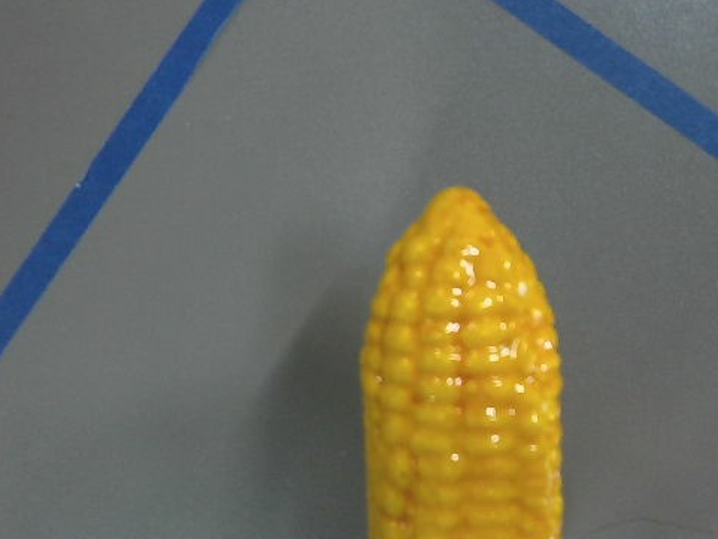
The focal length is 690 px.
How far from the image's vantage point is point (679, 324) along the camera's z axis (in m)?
0.193

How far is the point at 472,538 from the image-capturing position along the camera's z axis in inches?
4.96

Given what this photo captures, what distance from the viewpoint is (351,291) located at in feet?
0.659

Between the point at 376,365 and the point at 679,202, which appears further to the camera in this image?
the point at 679,202

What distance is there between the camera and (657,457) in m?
0.197

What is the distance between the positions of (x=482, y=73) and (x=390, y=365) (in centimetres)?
10.0

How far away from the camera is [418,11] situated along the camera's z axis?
19.2 cm

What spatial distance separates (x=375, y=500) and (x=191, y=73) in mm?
130

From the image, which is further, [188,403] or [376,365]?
[188,403]

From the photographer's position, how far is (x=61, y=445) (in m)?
0.214

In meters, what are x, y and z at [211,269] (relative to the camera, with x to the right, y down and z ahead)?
(-0.043, 0.000, 0.204)

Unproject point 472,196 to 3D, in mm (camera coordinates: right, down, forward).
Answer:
(23, -15, 136)

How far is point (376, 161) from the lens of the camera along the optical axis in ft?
0.646

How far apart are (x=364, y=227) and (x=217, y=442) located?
7.8 centimetres

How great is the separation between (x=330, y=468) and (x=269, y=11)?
13.4cm

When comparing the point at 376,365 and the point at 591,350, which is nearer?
the point at 376,365

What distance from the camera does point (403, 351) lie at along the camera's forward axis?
0.129m

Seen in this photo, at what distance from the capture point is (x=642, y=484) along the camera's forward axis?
0.650 ft

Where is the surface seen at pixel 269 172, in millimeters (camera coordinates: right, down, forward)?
(-26, -28, 200)

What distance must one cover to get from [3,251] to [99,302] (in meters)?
0.032

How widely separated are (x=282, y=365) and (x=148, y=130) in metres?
0.079
